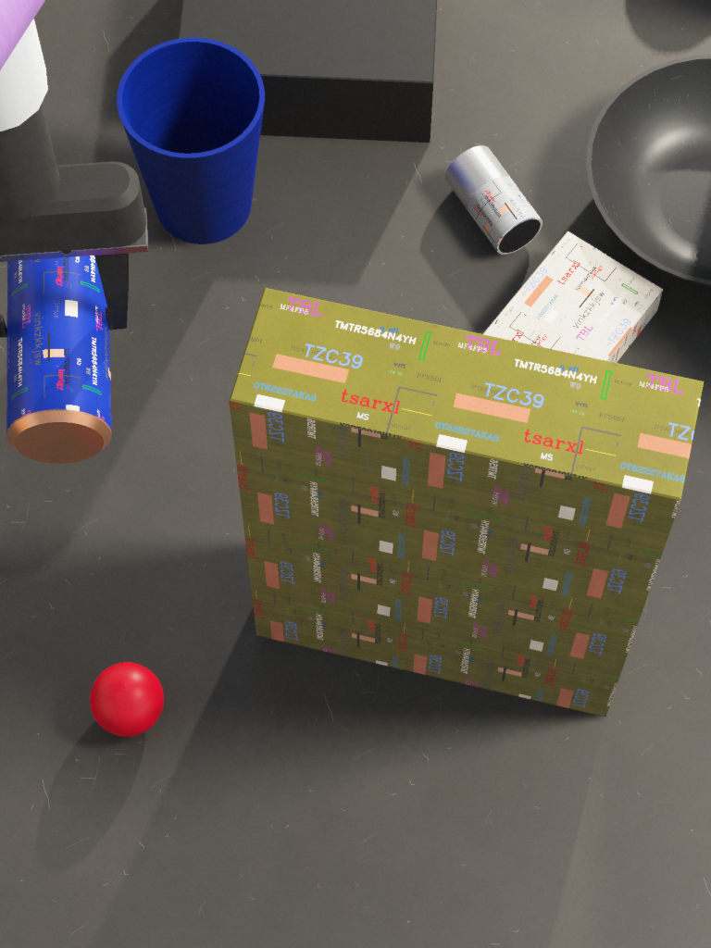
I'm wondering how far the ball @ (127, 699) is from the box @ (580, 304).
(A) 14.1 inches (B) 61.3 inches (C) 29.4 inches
A

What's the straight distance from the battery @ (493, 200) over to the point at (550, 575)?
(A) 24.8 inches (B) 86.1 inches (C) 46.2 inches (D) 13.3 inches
D

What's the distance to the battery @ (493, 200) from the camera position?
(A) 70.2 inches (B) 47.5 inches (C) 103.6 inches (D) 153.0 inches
B

